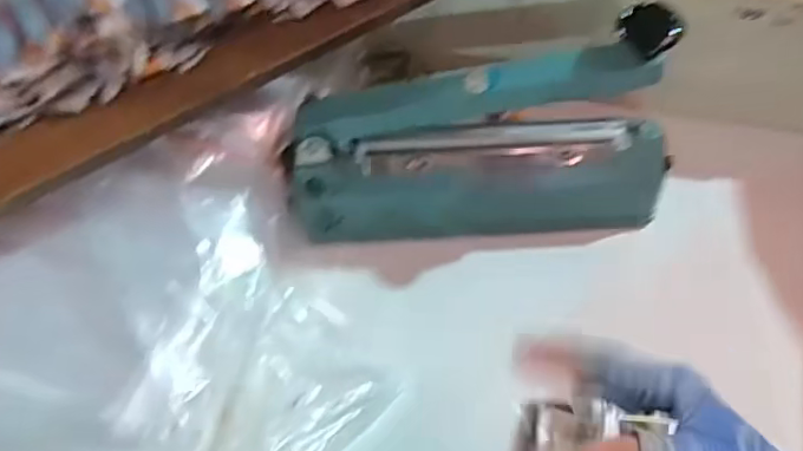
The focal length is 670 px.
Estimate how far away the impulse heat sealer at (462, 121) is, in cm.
52.0
